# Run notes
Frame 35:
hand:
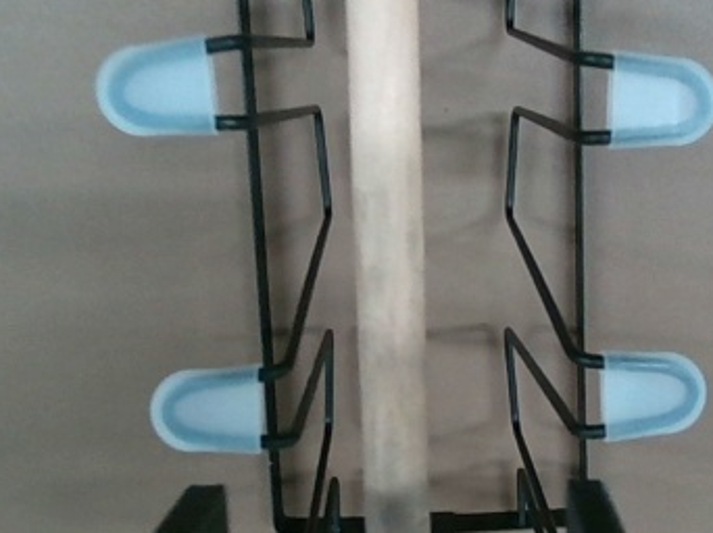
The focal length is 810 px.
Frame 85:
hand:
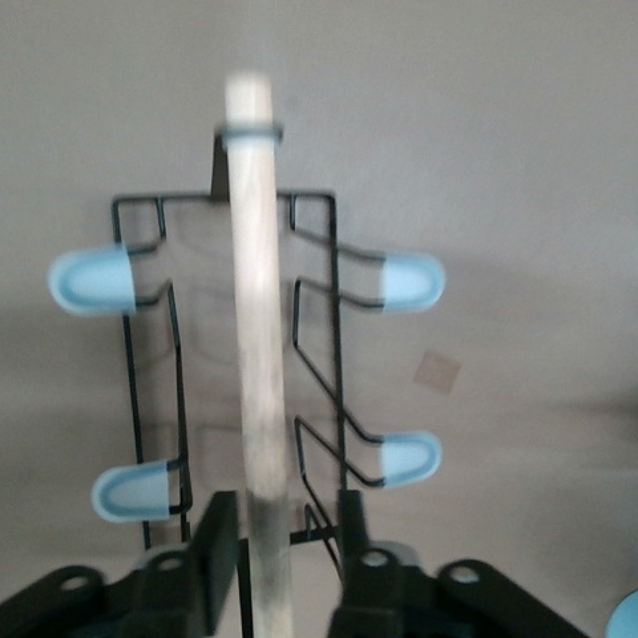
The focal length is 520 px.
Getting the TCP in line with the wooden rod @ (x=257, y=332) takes 8 millimeters left and 61 millimeters up.
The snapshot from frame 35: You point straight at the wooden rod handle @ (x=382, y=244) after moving 2 millimeters left and 57 millimeters up.
